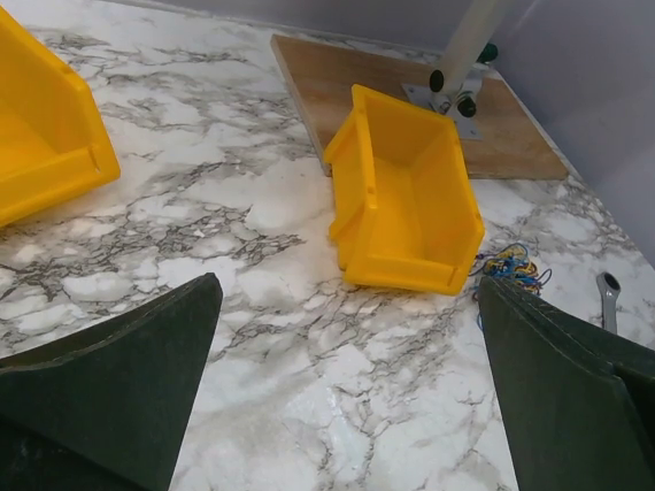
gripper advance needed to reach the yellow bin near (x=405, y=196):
267 mm
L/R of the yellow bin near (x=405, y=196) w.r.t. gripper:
Right
